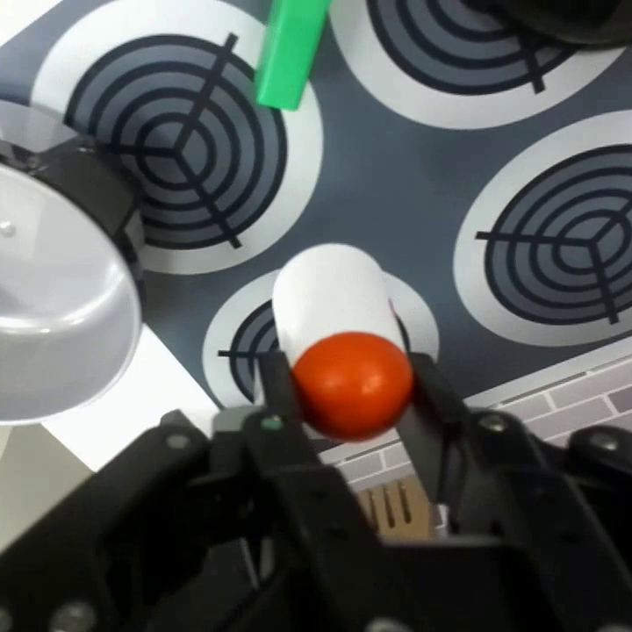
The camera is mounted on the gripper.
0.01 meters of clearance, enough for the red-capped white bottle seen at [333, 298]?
no
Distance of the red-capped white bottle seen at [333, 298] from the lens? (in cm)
16.9
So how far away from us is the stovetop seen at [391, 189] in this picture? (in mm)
267
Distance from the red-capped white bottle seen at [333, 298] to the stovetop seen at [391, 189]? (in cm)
11.6
